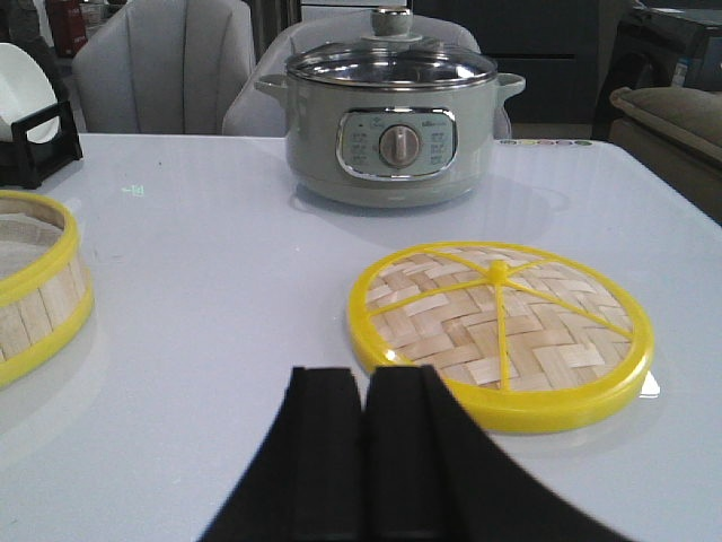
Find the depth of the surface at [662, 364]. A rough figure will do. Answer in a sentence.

The range from the camera to the surface at [662, 364] is 39 cm.

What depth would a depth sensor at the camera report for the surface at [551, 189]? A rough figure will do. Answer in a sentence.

The surface at [551, 189] appears at a camera distance of 69 cm.

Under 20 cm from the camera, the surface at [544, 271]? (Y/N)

N

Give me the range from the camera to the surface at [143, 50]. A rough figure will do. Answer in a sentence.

The camera is separated from the surface at [143, 50] by 147 cm.

